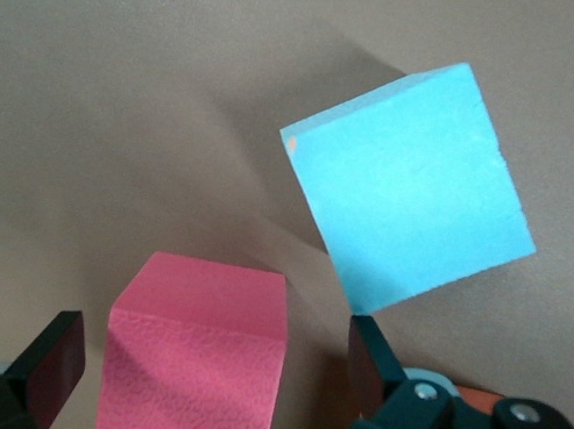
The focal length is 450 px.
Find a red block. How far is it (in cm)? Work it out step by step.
Pixel: (196, 359)
Endpoints: (106, 343), (283, 365)
Apparent span = sqrt((283 - 106)^2 + (365 - 343)^2) = 178 px
Real span: about 5.6 cm
Depth = focal length * real span / apparent span = 450 * 5.6 / 178 = 14.2 cm
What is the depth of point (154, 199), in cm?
20.2
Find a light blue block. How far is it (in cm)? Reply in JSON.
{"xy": [404, 191], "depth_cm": 13.6}
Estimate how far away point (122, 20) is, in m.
0.19
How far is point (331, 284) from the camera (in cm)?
20.1
